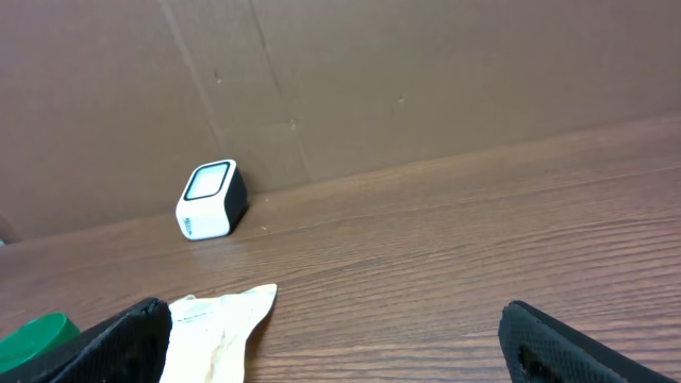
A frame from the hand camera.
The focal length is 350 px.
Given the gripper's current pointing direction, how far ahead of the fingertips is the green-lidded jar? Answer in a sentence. That'd be 14.5 cm.
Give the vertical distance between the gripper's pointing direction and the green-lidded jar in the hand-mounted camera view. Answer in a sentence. Move 16.6 cm down.
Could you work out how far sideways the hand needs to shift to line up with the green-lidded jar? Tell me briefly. Looks like 25.4 cm left.
